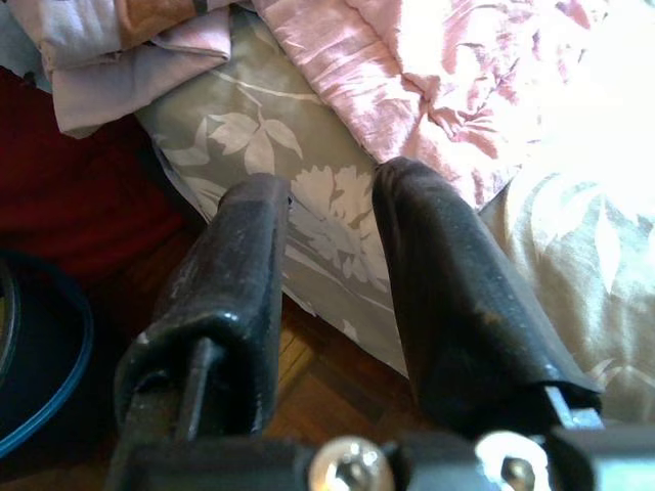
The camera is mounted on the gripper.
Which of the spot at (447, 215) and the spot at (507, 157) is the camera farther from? the spot at (507, 157)
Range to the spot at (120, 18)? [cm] 28.4 cm
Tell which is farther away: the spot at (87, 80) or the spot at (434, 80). the spot at (87, 80)
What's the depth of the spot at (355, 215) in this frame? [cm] 28.3 cm
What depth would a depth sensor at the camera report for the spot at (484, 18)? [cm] 26.6 cm
